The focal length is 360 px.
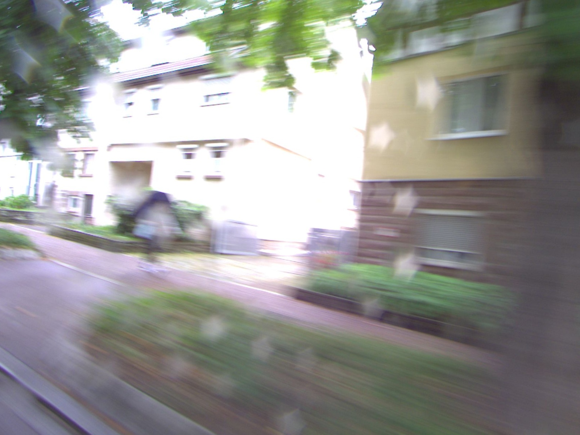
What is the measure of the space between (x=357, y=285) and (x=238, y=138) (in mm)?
8626

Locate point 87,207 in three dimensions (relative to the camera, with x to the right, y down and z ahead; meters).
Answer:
(-9.89, -0.44, 17.86)

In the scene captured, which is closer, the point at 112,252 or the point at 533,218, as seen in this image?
the point at 533,218

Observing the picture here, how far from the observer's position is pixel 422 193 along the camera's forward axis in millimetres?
7949

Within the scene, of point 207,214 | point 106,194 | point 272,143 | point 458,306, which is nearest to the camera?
point 458,306

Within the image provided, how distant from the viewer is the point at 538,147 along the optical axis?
6.62 ft

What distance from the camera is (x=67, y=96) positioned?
9018 mm

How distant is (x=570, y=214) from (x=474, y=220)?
590 centimetres

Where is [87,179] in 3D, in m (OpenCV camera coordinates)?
(-9.86, -1.78, 17.87)

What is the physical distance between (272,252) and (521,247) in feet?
41.0

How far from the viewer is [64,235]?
11.5m

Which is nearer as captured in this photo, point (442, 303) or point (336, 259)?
point (442, 303)

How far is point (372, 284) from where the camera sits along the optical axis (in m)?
6.35

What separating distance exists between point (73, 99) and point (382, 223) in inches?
328

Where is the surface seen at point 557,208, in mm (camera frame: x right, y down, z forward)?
(1500, -47, 1958)

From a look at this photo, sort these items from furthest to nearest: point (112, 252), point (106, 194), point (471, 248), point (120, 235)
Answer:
point (106, 194)
point (120, 235)
point (112, 252)
point (471, 248)

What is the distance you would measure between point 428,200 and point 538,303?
616cm

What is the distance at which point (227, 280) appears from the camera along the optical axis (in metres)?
8.03

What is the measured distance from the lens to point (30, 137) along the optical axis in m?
7.29

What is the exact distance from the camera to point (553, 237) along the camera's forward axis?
77.1 inches

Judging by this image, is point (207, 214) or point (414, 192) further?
point (207, 214)

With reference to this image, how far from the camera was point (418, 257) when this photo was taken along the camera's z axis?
8072 mm

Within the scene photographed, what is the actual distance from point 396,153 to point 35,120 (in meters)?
7.66
